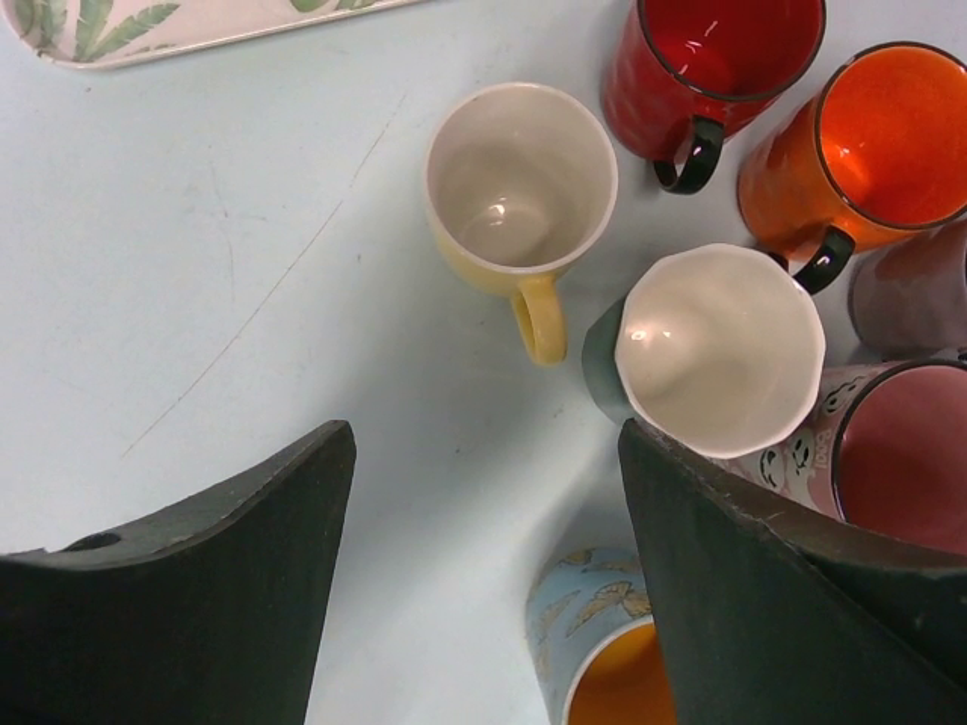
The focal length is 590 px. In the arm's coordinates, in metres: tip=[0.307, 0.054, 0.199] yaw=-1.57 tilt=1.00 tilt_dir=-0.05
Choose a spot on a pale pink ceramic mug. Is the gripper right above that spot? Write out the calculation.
Pale pink ceramic mug: at (874, 459)
Where the gripper would land: (466, 431)
Error right in the image ≈ 0.213 m
Error up in the image ≈ -0.017 m
Image right, in the arm's axes = (cos(yaw), sin(yaw)) = (cos(-1.57), sin(-1.57)) = (0.001, -1.000)
Image up, in the arm's axes = (-sin(yaw), cos(yaw)) = (1.000, 0.001)
Move = error right · image right + error up · image up = 0.213 · (0.001, -1.000) + (-0.017) · (1.000, 0.001) = (-0.017, -0.213) m
Goal = tip + move = (0.307, 0.054) + (-0.017, -0.213) = (0.290, -0.159) m
Length of the move = √((-0.017)² + (-0.213)²) = 0.214 m
Lined up (within 0.02 m)? 0.214 ≥ 0.02, so no
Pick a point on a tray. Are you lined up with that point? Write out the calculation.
Tray: at (79, 33)
Where the gripper would land: (466, 431)
Error right in the image ≈ -0.220 m
Error up in the image ≈ 0.226 m
Image right, in the arm's axes = (cos(yaw), sin(yaw)) = (cos(-1.57), sin(-1.57)) = (0.001, -1.000)
Image up, in the arm's axes = (-sin(yaw), cos(yaw)) = (1.000, 0.001)
Move = error right · image right + error up · image up = -0.220 · (0.001, -1.000) + 0.226 · (1.000, 0.001) = (0.226, 0.220) m
Goal = tip + move = (0.307, 0.054) + (0.226, 0.220) = (0.533, 0.274) m
Length of the move = √(0.226² + 0.220²) = 0.315 m
Lined up (within 0.02 m)? 0.315 ≥ 0.02, so no
